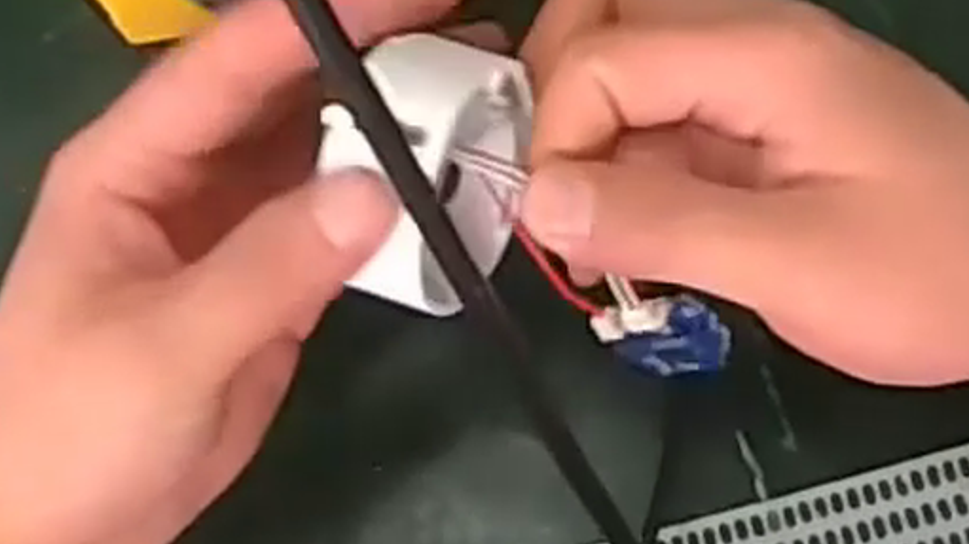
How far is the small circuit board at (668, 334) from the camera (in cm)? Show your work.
Opposite edges: (603, 343), (729, 330)
Real span ≈ 2.7 cm
Span in pixels = √((729 − 603)² + (343 − 330)²) = 127 px
Focal length ≈ 1450 px
Distance = focal length × real span ÷ span in pixels = 1450 × 2.7 ÷ 127 = 30.8 cm
